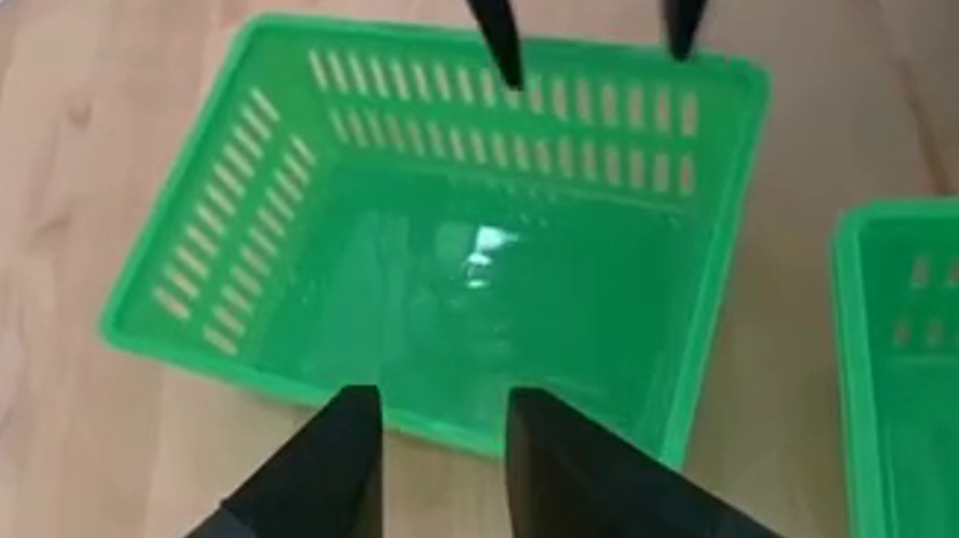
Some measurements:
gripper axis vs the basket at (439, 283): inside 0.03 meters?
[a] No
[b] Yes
a
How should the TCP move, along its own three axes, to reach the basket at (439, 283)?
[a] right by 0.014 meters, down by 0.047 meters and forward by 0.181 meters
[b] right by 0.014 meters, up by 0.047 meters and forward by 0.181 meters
a
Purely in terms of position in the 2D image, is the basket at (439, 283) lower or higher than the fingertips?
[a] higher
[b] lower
a
